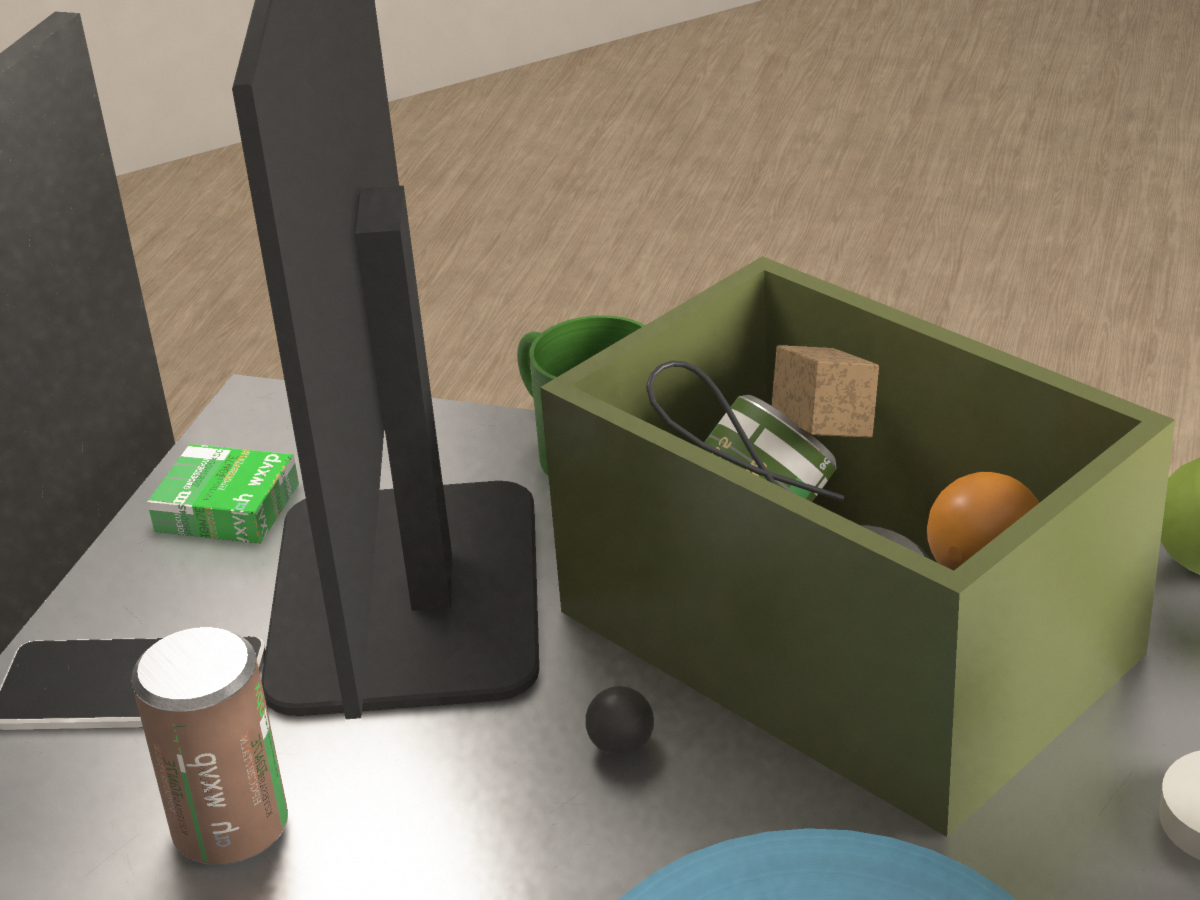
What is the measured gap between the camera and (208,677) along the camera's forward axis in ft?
3.433

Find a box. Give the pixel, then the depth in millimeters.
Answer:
(223,493), 1351 millimeters

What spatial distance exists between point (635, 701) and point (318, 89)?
0.387 metres

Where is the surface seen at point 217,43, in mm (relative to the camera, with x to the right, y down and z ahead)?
(-754, -802, 3929)

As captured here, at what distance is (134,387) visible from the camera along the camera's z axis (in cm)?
153.2

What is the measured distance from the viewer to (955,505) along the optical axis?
1.115 m

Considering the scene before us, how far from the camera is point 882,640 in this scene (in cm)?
104.9

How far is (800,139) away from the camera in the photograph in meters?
3.906

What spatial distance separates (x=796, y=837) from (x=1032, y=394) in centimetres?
29.3

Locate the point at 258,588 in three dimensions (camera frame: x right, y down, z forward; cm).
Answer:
(-22.4, 9.1, 130.6)

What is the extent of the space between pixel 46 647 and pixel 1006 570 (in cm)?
60.9

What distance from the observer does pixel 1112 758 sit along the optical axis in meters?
1.128

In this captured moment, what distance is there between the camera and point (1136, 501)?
3.625 feet

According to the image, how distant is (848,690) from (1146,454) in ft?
0.684

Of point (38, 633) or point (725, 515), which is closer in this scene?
point (725, 515)

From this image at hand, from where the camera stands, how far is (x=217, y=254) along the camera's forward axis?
3.664 meters

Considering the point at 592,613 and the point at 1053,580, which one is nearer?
the point at 1053,580

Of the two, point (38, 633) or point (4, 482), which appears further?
point (4, 482)
